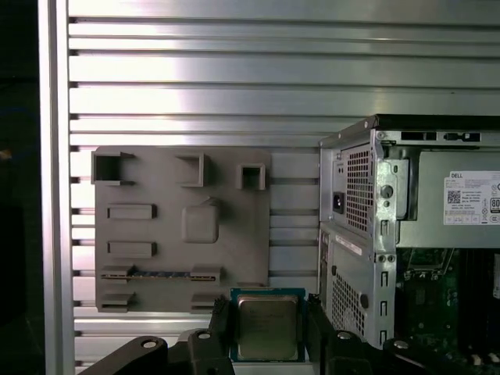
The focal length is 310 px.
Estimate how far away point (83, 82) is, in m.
0.387
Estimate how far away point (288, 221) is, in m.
0.398
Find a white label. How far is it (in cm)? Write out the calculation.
Pixel: (471, 191)
Opposite edges: (471, 171), (471, 224)
Size in pixels = 224 - 171 = 53 px
Physical size ≈ 4.2 cm
Depth = focal length · physical size / size in pixels = 310 · 4.2 / 53 = 24.6 cm
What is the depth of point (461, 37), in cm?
39.4
